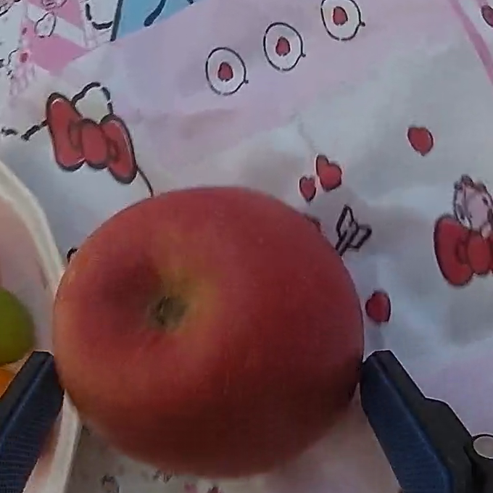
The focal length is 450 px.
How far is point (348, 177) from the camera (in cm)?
12.7
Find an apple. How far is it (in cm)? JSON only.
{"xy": [209, 326], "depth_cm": 8.7}
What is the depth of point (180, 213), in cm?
10.0
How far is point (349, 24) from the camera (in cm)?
12.8
